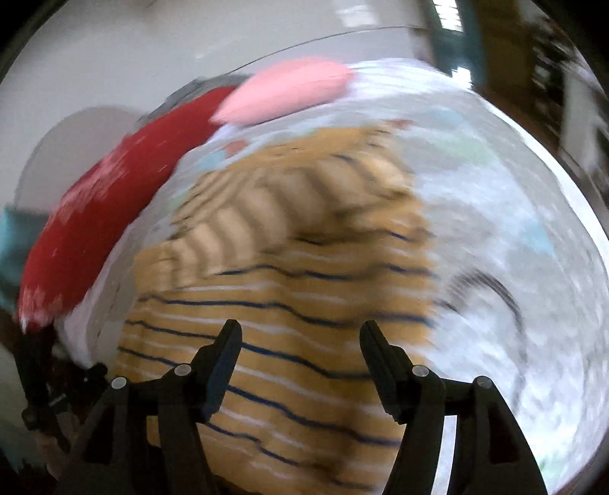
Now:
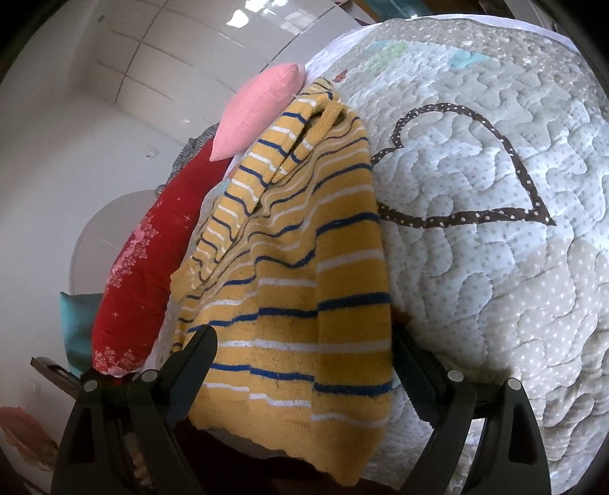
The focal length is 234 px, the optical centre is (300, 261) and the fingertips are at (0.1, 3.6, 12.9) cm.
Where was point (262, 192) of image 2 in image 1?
[288, 235]
